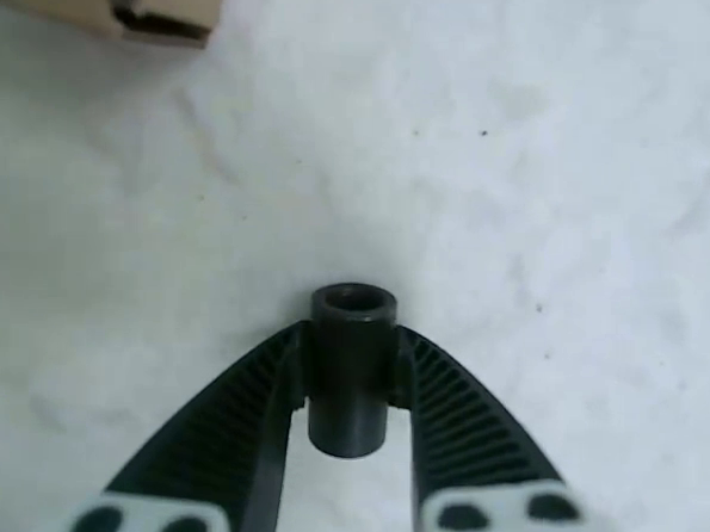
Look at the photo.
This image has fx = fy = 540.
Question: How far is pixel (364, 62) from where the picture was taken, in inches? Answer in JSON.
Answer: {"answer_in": 4.5}

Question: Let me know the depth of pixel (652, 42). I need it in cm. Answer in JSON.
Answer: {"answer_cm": 11.1}

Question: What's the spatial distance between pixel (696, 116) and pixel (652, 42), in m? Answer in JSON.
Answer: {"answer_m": 0.019}

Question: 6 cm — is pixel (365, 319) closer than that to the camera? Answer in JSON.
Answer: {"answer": false}

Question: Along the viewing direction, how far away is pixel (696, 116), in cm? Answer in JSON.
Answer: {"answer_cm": 11.6}

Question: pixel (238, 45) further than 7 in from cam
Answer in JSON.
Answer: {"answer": false}

